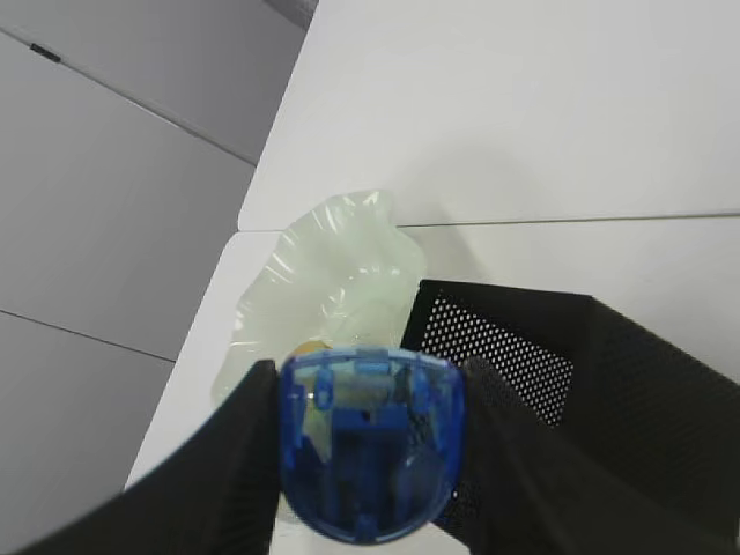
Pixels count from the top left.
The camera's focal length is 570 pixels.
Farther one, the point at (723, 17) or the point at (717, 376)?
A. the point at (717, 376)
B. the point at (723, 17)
B

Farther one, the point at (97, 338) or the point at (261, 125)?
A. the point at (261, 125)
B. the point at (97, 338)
A

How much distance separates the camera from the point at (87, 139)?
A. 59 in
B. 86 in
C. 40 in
C

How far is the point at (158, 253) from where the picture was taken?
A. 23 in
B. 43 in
B

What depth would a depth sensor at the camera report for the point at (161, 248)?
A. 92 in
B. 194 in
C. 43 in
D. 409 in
C

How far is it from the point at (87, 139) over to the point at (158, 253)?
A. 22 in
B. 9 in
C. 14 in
B

